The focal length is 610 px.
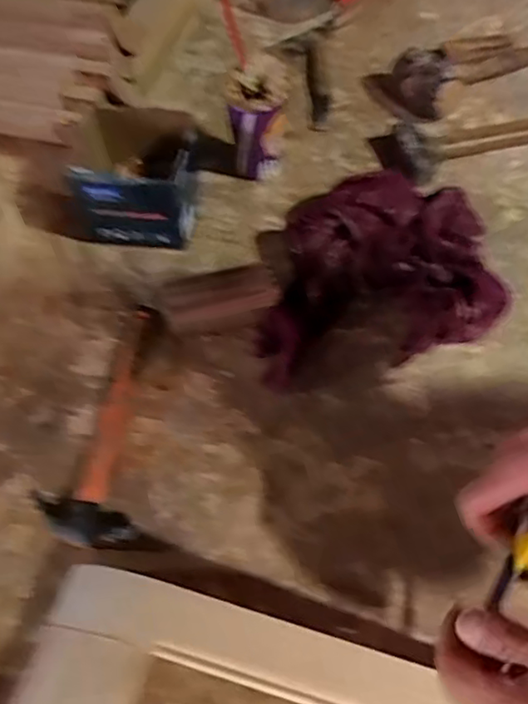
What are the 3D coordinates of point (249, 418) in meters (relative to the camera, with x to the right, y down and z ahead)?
(-0.016, 0.071, 0.652)

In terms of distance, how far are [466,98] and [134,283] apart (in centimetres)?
60.5

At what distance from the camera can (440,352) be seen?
0.69 metres

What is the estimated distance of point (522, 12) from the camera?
1.12 m

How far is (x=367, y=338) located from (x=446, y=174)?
0.32m

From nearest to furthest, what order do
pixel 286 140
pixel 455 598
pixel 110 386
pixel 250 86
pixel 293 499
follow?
pixel 455 598 < pixel 293 499 < pixel 110 386 < pixel 250 86 < pixel 286 140

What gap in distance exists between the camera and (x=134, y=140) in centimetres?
80.9

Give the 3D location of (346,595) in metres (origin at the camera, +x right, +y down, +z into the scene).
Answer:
(0.074, 0.219, 0.548)

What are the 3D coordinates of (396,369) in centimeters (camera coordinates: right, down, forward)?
(14.9, 2.0, 68.6)

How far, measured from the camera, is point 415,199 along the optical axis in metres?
0.78

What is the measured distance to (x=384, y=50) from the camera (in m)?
1.10

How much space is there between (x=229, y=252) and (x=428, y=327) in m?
0.27

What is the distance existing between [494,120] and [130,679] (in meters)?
0.91

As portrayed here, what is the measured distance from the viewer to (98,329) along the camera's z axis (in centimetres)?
71.7

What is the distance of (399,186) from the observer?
2.599 feet

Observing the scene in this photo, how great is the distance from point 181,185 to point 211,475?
412 mm

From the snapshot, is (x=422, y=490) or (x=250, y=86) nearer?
(x=422, y=490)

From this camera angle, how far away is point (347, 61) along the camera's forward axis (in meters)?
1.08

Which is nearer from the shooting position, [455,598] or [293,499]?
[455,598]

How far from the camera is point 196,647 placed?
1.519 ft

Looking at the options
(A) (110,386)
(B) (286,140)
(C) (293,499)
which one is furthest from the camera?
(B) (286,140)

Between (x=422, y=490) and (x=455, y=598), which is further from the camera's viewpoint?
(x=422, y=490)

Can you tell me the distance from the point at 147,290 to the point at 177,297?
0.301 feet
